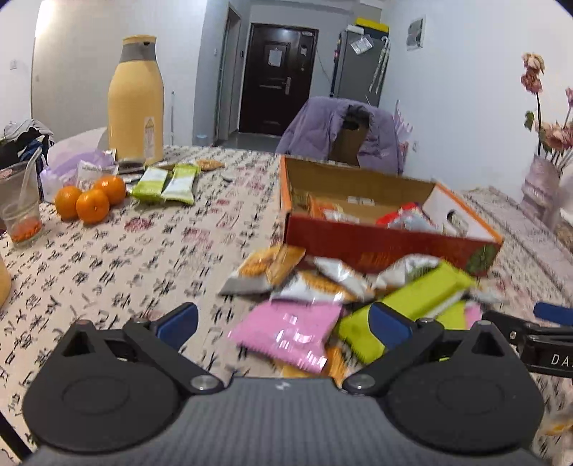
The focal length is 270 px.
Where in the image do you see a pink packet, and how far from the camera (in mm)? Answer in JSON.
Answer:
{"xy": [290, 333], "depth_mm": 190}

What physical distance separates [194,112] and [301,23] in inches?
111.83

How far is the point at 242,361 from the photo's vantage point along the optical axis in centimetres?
19.6

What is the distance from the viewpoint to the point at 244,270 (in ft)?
0.780

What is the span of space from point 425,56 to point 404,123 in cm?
65.7

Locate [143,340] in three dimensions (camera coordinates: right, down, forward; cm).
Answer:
(-4.6, 3.3, 7.5)

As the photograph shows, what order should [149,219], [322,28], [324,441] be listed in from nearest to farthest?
1. [324,441]
2. [149,219]
3. [322,28]

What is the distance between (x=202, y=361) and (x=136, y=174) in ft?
1.330

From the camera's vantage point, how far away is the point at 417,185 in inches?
19.23

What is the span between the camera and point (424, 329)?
0.084m

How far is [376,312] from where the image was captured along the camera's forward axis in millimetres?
126

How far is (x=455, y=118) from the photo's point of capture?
1263mm

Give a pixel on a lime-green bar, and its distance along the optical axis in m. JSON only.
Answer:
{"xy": [405, 301], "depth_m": 0.210}

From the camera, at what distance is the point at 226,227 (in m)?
0.366

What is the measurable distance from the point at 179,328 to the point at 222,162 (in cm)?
56.4

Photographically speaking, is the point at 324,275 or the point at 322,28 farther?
the point at 322,28

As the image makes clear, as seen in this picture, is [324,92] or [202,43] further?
[324,92]

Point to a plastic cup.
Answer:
(20,208)

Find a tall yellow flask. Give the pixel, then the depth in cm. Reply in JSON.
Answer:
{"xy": [136, 100], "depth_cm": 44.7}

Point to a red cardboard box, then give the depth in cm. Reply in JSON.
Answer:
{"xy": [387, 247], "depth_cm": 28.9}

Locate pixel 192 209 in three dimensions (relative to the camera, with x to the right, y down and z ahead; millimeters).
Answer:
(-141, -45, 395)

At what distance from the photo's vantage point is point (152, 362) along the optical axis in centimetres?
6.7
